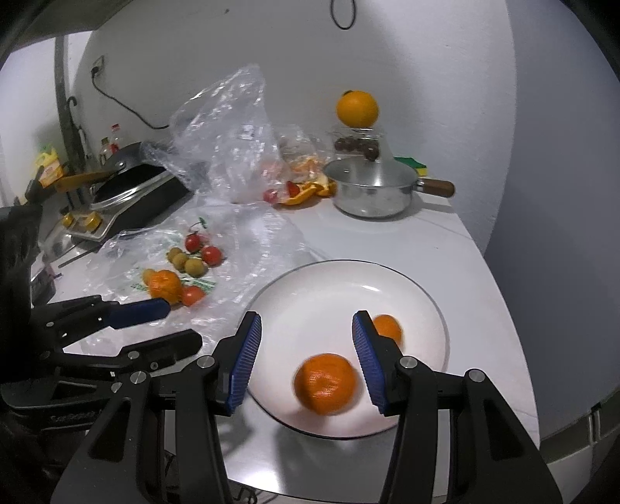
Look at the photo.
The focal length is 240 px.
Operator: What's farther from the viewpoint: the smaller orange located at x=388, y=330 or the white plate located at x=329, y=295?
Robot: white plate
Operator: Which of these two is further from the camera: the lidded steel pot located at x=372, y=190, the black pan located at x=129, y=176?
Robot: black pan
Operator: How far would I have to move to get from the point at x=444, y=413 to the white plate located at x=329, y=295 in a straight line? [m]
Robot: 0.16
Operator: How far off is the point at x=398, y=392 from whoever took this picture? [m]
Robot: 0.06
